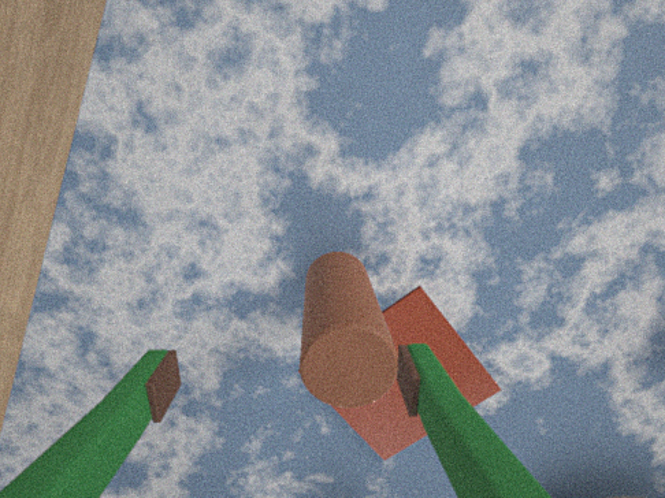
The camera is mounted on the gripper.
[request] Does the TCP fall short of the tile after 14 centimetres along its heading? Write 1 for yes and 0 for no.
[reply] 0
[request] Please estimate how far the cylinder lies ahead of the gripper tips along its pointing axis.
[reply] 1.9 centimetres
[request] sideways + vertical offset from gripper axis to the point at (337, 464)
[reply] 2.3 centimetres right, 16.2 centimetres down
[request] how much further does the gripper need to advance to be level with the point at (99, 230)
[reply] 10.2 centimetres
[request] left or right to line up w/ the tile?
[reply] right
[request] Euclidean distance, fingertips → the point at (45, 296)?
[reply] 18.9 centimetres
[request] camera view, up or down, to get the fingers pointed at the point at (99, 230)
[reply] up
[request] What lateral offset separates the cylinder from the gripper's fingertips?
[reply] 1.9 centimetres right
